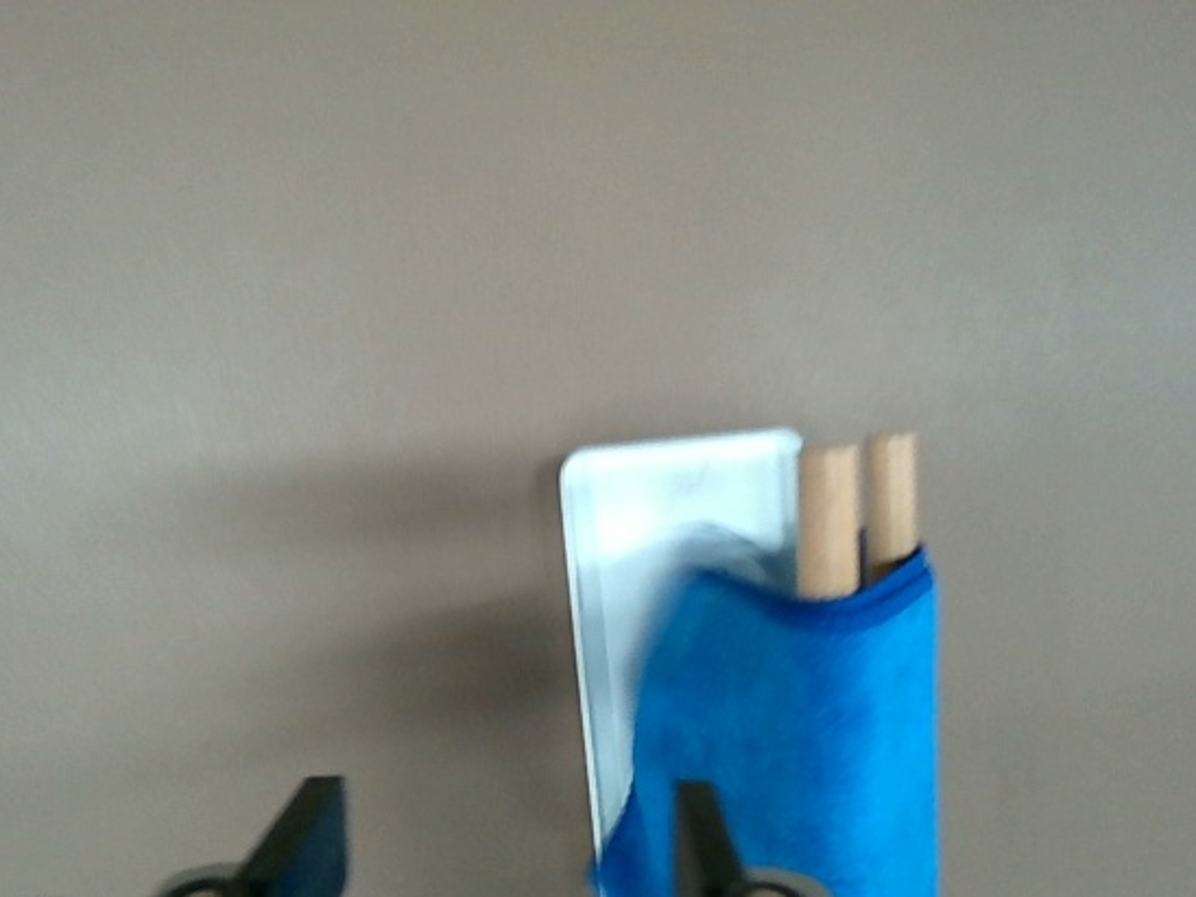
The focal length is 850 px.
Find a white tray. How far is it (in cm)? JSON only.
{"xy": [658, 507], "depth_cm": 34.8}
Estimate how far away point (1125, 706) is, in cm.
43.2
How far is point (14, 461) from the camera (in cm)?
28.9
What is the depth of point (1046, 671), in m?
0.416
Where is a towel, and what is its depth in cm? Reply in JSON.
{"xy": [799, 703], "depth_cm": 23.3}
